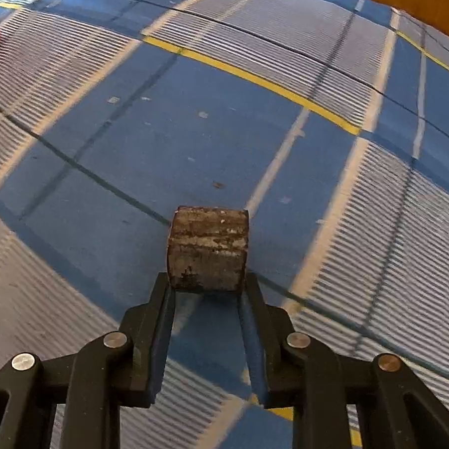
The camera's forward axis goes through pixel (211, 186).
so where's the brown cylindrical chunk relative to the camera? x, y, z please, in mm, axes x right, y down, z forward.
1, 16, 102

